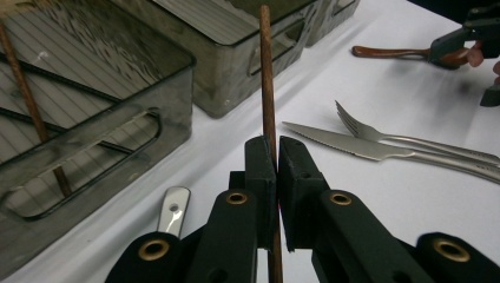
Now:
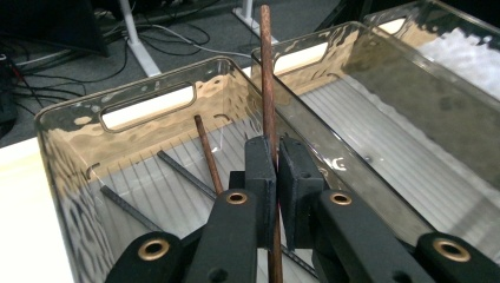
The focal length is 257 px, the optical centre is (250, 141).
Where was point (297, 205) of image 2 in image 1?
on the gripper
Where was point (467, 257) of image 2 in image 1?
on the gripper
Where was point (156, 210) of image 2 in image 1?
out of view
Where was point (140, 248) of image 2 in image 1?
on the gripper
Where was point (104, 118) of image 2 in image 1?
out of view
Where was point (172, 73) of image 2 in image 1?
out of view
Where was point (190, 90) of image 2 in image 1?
out of view
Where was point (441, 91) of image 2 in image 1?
out of view
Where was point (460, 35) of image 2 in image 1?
out of view
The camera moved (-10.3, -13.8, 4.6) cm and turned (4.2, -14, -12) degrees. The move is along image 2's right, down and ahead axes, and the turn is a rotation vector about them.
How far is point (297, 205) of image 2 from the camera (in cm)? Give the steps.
Same point in image 1: it moves with the camera, so can't triangulate
Depth ≈ 7.8 cm
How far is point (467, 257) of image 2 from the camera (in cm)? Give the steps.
Same point in image 1: it moves with the camera, so can't triangulate
Depth ≈ 5.2 cm
